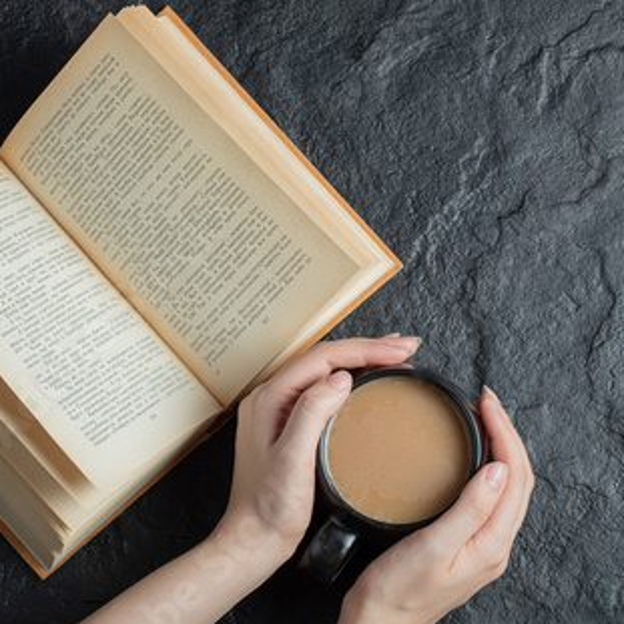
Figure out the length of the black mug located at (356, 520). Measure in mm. Best guess, 124 millimeters.
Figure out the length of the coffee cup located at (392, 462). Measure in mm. Best guess, 124 millimeters.
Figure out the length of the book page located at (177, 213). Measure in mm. Best guess, 193 millimeters.
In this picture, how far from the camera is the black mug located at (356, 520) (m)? 0.874 meters.
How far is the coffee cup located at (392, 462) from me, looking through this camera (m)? I'd estimate 0.875 meters.
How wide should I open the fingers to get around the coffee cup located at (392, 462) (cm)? About 7.6 centimeters, judging by the image.
